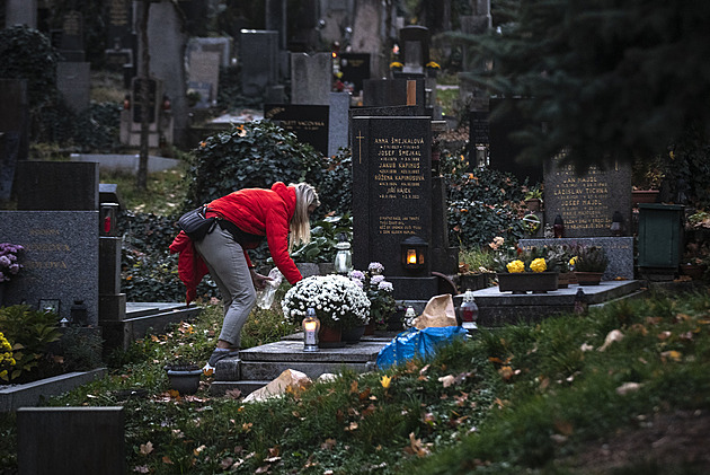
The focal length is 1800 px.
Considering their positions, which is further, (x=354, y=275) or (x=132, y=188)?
(x=132, y=188)

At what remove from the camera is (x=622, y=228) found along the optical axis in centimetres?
2150

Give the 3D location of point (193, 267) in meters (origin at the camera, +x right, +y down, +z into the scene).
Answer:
(-1.47, 0.28, 16.42)

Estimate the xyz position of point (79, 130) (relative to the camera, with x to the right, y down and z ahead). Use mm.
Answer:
(-7763, -3016, 50750)

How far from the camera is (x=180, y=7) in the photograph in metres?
50.8

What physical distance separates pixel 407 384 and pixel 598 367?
2.71 metres

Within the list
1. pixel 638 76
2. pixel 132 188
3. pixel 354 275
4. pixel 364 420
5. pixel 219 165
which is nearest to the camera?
pixel 638 76

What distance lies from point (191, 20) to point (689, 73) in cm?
6344

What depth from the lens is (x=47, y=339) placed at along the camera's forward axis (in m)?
16.5

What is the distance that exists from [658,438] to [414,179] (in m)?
14.1

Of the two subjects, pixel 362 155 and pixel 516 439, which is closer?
pixel 516 439

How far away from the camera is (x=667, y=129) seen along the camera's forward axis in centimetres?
717

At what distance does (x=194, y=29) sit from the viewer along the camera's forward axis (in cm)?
7212

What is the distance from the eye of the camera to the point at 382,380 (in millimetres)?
12422

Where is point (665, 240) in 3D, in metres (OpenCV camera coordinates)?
(3.53, 0.04, 20.50)

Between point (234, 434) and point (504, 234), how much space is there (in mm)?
14586

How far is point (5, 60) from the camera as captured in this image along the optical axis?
4909 cm

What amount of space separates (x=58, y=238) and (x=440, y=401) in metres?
7.72

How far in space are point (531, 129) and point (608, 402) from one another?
4.43 feet

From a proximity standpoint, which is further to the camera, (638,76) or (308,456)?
(308,456)

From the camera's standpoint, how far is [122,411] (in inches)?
424

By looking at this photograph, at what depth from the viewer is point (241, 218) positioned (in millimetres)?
15992

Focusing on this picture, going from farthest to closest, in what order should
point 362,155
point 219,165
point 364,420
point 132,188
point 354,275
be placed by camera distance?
point 132,188 → point 219,165 → point 362,155 → point 354,275 → point 364,420
